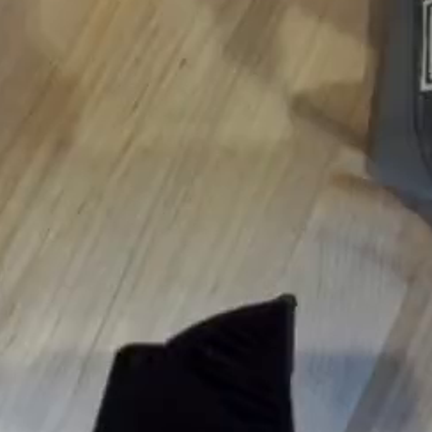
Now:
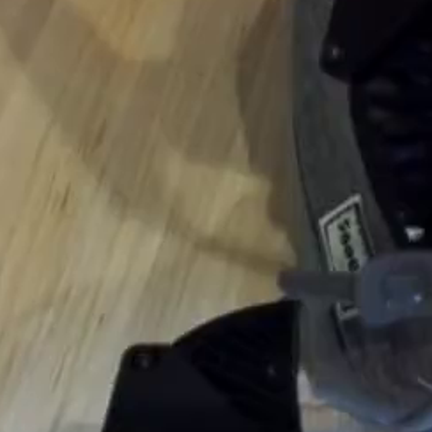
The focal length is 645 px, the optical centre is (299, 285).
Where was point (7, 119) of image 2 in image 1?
out of view
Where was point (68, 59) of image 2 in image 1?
out of view
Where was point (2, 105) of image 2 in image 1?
out of view
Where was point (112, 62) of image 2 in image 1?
out of view
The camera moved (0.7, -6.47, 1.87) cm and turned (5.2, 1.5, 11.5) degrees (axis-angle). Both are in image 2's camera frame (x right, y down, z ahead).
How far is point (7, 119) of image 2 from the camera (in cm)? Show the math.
In image 1: out of view, so can't triangulate
Depth ≈ 25.9 cm
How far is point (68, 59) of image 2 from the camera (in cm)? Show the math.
In image 1: out of view, so can't triangulate
Depth ≈ 27.0 cm
